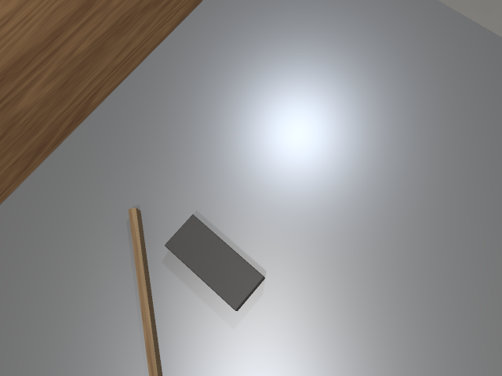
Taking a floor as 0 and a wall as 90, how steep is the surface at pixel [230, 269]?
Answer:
0°.
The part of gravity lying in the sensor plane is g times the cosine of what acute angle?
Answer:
73°.
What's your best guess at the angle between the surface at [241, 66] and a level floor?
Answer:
0°.
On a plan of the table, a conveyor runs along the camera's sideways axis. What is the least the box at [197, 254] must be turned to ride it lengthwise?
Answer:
41°.
